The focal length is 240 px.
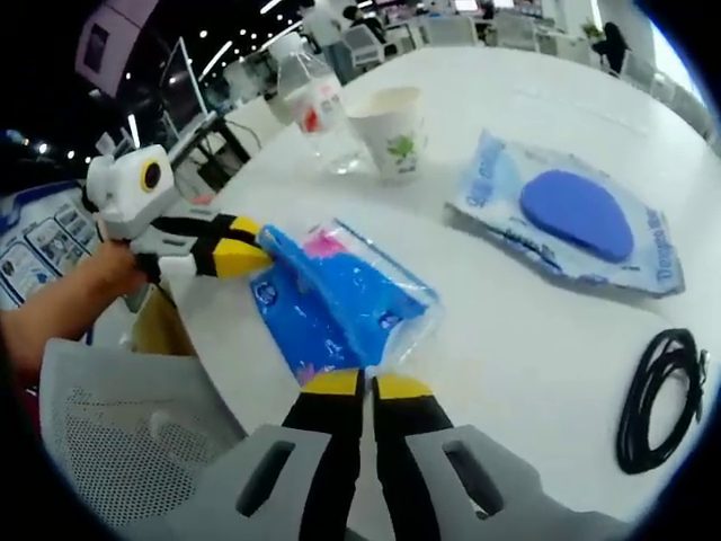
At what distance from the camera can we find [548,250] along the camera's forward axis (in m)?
0.13

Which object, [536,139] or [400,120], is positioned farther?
[536,139]

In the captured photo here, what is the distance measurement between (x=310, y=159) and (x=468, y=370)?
0.33 metres

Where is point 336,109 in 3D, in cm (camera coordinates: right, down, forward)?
(-2.9, -15.7, 20.2)

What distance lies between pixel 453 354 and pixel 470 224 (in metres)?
0.10

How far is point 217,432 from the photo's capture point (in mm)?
139

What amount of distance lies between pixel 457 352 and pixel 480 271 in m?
0.06

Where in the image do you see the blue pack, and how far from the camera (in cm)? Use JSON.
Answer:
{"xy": [339, 299], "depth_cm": 13.9}

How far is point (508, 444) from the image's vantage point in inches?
3.39

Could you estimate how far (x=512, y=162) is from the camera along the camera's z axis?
6.64 inches

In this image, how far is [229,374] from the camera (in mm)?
174

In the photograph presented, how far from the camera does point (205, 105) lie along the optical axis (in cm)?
36.9

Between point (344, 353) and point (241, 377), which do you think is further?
point (241, 377)

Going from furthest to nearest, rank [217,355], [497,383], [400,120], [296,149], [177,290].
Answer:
[296,149]
[177,290]
[217,355]
[400,120]
[497,383]

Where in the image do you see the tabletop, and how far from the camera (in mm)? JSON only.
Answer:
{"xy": [530, 337], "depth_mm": 114}

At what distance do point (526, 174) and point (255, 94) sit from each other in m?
5.42

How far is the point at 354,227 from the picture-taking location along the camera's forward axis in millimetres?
212

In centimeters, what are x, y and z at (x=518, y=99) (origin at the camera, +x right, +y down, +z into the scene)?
(24.7, -26.8, 25.3)

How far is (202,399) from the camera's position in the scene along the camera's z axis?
16.0 centimetres

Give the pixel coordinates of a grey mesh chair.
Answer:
(124, 417)
